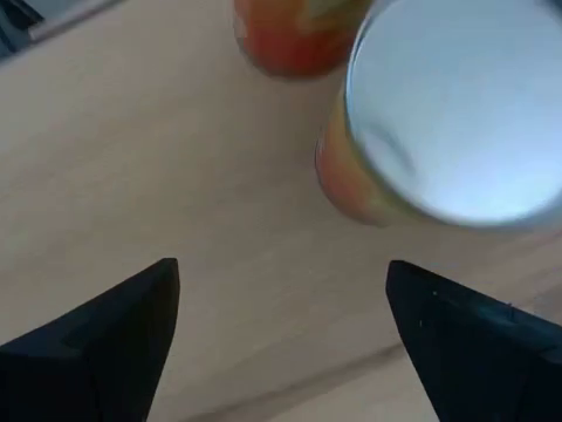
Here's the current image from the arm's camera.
<question>For this image, is the spot at x=214, y=41 less than 9.7 inches away from the camera? Reply YES or NO.</question>
<answer>YES</answer>
<question>Estimate the distance that separates the spot at x=214, y=41 and the spot at x=254, y=195. Roughly is fine.</question>
<answer>Approx. 3 inches</answer>
<question>From where this photo was taken, how far away is the spot at x=450, y=89? Roughly is fine.</question>
<answer>Approx. 4 inches</answer>
